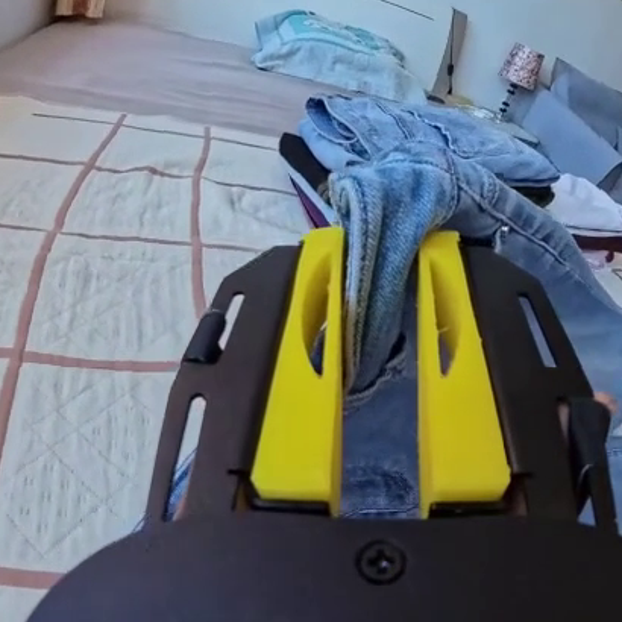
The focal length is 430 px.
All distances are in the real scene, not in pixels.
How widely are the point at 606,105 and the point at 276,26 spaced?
2509 millimetres

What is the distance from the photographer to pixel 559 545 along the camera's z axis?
50 millimetres

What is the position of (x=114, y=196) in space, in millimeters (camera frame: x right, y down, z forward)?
(-315, -170, 626)

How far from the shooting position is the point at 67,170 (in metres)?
0.639

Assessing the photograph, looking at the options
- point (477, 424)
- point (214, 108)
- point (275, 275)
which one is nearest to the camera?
point (477, 424)

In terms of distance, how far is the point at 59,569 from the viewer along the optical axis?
253 mm

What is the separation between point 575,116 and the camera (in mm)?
2173

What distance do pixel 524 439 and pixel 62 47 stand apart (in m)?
1.695

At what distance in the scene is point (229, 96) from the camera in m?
1.196

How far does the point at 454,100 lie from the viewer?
90.64 inches

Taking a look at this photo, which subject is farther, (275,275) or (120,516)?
(120,516)

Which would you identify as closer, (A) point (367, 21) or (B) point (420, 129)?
(B) point (420, 129)

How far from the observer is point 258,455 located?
7.3cm

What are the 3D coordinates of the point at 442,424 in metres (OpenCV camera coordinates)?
(0.023, 0.021, 0.074)

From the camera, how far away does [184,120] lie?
0.938 metres

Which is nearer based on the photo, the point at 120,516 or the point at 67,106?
the point at 120,516

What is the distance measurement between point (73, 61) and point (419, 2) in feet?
6.433

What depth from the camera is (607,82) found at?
2.608 metres

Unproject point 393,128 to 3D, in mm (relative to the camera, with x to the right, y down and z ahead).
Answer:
(125, -281, 609)

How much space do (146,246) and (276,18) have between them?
1908 millimetres

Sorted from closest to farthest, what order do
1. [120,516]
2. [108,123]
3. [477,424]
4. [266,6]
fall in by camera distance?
[477,424] → [120,516] → [108,123] → [266,6]

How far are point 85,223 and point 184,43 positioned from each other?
5.083 ft

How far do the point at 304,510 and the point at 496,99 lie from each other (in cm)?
314.6
